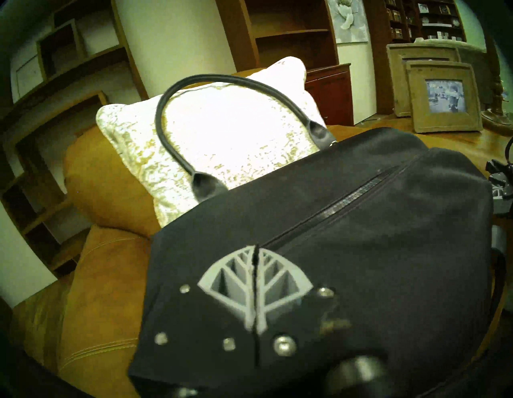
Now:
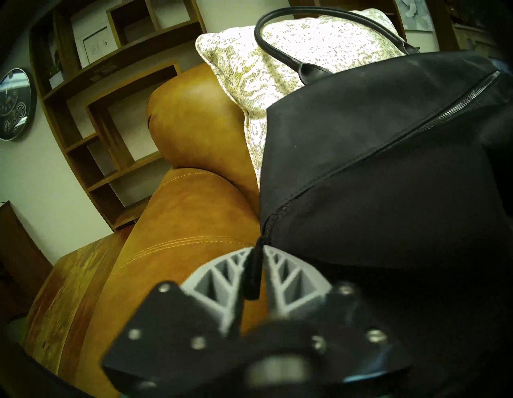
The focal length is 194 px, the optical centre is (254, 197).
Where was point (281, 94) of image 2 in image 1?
[180, 190]
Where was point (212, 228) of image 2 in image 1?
[127, 330]
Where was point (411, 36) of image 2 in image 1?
[343, 49]
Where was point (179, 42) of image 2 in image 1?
[107, 65]
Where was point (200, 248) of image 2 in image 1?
[118, 356]
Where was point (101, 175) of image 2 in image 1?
[34, 214]
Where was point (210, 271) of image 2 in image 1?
on the gripper
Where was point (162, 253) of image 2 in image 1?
[91, 360]
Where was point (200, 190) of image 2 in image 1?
[117, 273]
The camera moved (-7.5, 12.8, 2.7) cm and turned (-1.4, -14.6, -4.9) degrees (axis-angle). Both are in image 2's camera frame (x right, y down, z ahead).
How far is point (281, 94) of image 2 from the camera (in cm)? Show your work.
In image 1: (180, 190)
Lens distortion: small
With the camera's turn undone = (180, 190) rotated by (1.4, 14.6, 4.9) degrees = (234, 182)
Disparity in y = 182 - 94 = 88 px
Pixels from centre = 182 - 197 = -15 px
Depth = (focal length × move down - pixels from centre × move ahead) / disparity = (194 × 12.8 - (-15) × 2.7) / 88 = (2483.2 - (-40.5)) / 88 = 2523.7 / 88 = 28.7 cm
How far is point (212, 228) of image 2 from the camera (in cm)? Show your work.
In image 1: (127, 330)
Lens distortion: too large to triangulate
Depth by eye ≈ 25.2 cm
